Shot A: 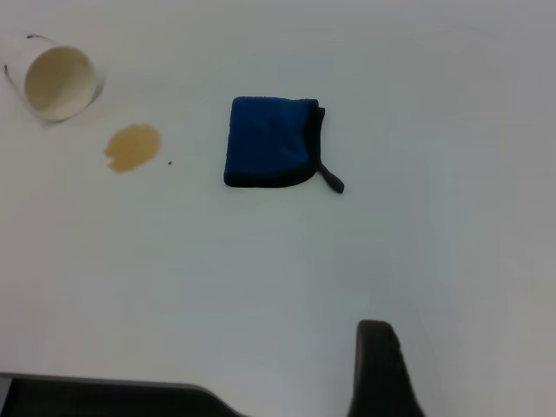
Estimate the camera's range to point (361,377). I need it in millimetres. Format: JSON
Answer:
{"value_mm": 99}
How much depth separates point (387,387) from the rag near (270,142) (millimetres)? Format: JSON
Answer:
{"value_mm": 501}
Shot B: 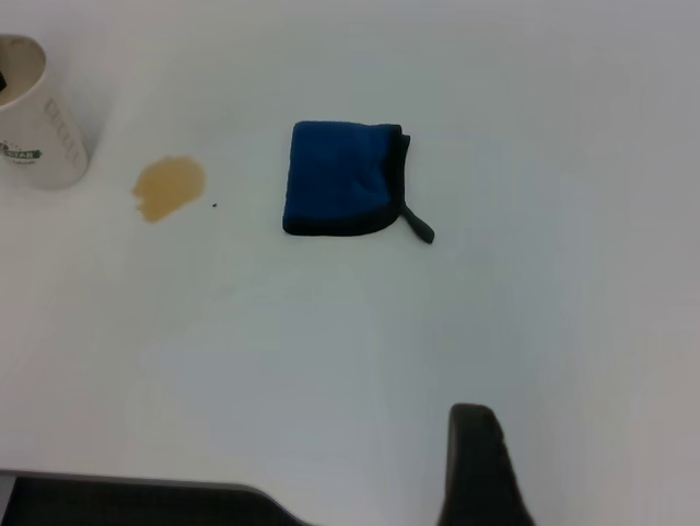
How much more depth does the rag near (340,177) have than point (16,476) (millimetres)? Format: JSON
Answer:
{"value_mm": 121}
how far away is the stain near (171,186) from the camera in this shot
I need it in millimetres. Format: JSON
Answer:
{"value_mm": 608}
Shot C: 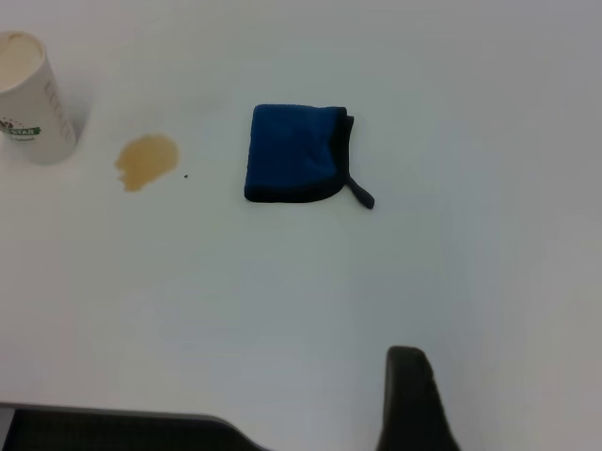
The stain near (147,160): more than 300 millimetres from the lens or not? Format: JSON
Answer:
{"value": true}
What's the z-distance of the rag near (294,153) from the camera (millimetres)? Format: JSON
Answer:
{"value_mm": 596}
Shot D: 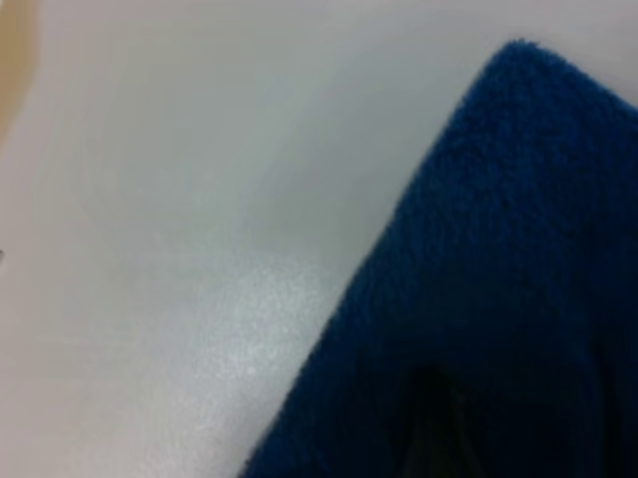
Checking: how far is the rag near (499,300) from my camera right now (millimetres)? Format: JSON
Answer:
{"value_mm": 123}
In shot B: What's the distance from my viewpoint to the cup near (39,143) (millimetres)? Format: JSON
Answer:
{"value_mm": 552}
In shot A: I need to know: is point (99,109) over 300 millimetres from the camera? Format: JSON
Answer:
{"value": true}
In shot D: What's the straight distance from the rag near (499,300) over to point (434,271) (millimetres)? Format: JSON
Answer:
{"value_mm": 14}
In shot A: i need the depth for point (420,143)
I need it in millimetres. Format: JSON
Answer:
{"value_mm": 595}
